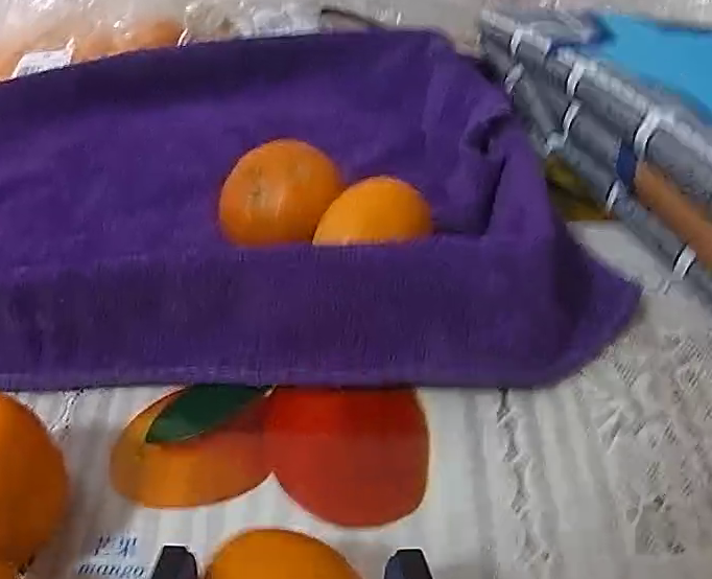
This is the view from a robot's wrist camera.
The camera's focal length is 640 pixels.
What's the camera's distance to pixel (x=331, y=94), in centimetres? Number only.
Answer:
31.6
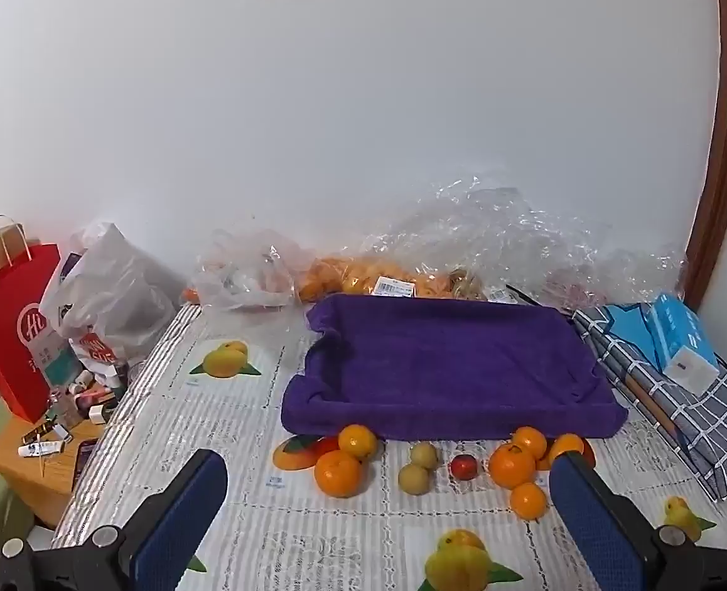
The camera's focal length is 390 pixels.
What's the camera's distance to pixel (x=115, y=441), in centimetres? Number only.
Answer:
32.4
